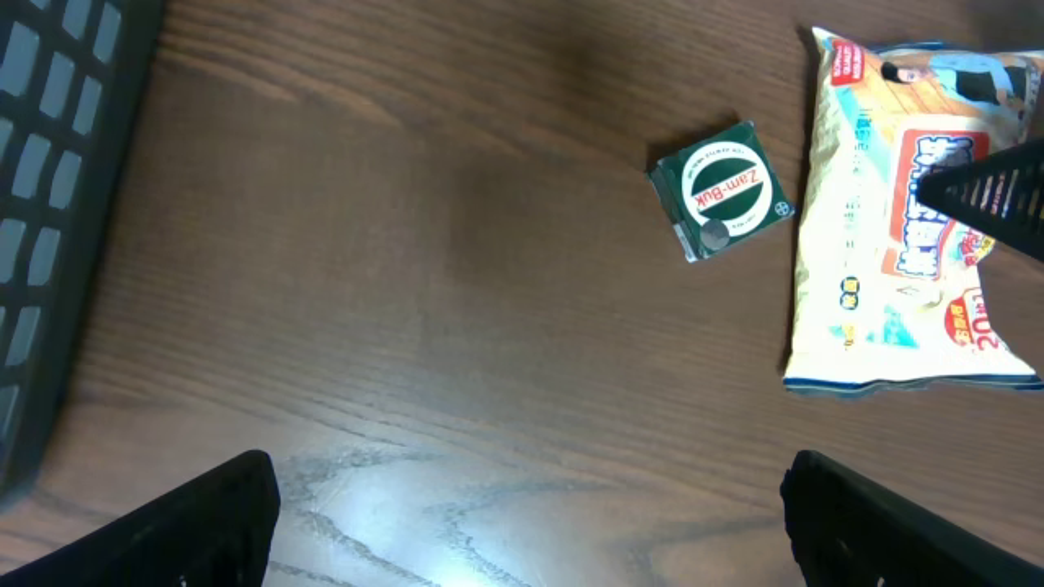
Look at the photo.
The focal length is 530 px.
**How wide should I open the fingers to get around the green packet in centimetres? Tell me briefly.**
Maybe 6.6cm.

**For this image, determine the depth of the green packet. [centimetres] Tell me briefly.**
Looks like 30.6cm.

